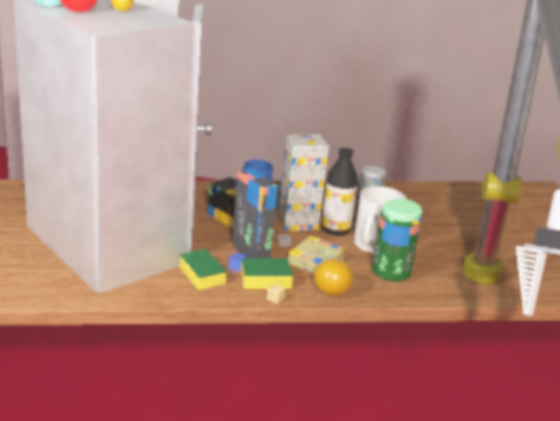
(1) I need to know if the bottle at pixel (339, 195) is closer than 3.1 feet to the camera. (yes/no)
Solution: No
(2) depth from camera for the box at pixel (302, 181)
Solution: Roughly 5.4 feet
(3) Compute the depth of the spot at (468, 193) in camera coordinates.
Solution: Roughly 6.4 feet
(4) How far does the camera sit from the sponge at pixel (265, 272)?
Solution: Roughly 4.8 feet
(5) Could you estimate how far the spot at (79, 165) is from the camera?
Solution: Roughly 4.3 feet
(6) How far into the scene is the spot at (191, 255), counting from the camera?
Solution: Roughly 4.9 feet
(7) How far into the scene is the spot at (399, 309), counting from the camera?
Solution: Roughly 4.8 feet
